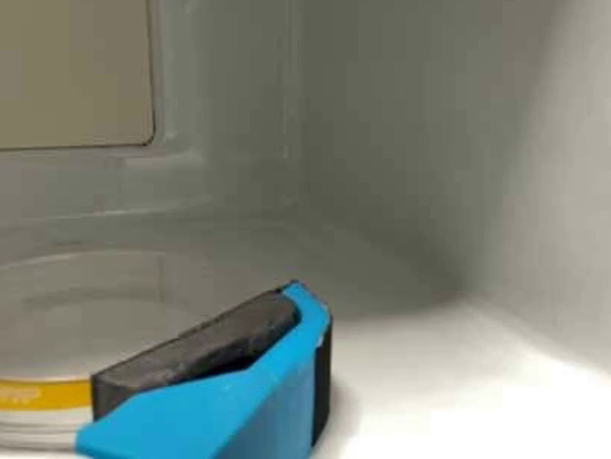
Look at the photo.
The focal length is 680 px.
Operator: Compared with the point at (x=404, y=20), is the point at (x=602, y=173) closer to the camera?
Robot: yep
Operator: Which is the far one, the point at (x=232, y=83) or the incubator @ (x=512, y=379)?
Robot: the point at (x=232, y=83)
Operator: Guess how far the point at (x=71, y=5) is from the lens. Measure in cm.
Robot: 32.5 cm
